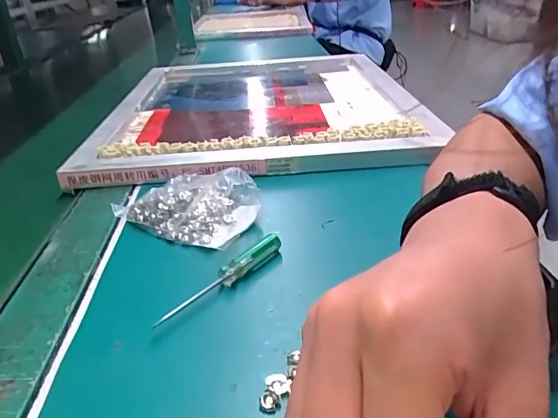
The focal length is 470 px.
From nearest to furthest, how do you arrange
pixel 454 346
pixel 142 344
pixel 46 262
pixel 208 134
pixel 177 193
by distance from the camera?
pixel 454 346
pixel 142 344
pixel 46 262
pixel 177 193
pixel 208 134

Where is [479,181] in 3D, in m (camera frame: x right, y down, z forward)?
(0.103, -0.014, 0.243)

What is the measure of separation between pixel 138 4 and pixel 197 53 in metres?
1.48

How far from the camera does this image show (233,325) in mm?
291

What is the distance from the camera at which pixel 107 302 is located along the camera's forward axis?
332 mm

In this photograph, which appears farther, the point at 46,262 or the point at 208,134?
the point at 208,134

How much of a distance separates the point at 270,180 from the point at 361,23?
1358mm

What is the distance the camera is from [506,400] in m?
0.15

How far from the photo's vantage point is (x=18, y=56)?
109.5 centimetres

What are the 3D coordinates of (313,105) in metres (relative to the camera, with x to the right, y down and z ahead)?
(0.050, -0.150, 0.684)

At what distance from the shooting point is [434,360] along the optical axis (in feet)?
0.42

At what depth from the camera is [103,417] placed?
232 millimetres

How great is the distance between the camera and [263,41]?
4.023 feet

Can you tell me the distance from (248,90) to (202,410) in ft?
1.99

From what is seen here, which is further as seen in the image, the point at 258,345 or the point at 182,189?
the point at 182,189

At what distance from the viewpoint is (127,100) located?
2.210 feet

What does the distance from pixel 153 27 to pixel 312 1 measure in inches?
37.00

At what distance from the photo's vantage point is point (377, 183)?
487 millimetres

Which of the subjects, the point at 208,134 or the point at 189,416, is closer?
the point at 189,416

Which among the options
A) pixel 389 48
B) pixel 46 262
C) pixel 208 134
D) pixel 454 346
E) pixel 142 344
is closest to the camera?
pixel 454 346

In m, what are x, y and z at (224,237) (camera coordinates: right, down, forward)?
(-0.044, 0.023, 0.380)

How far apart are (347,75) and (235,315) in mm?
629
